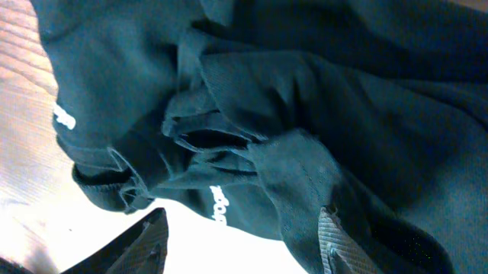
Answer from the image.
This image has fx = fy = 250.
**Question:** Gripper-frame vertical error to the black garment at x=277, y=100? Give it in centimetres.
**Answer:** 4.0 cm up

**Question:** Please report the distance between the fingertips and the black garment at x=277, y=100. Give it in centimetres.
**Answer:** ~5.5 cm

